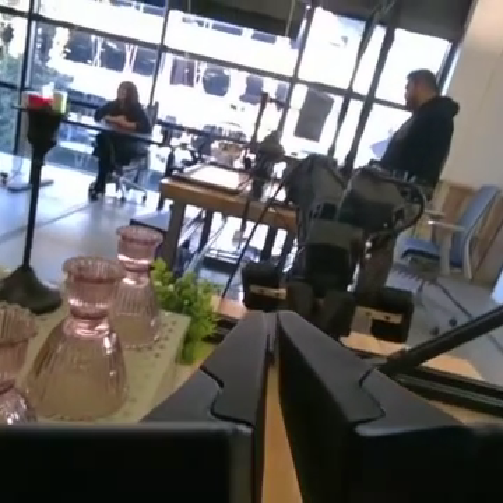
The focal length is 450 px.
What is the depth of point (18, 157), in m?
4.391
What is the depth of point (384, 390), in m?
0.066
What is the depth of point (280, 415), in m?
0.572
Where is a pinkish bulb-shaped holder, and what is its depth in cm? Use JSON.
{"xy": [134, 312], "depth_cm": 38.2}
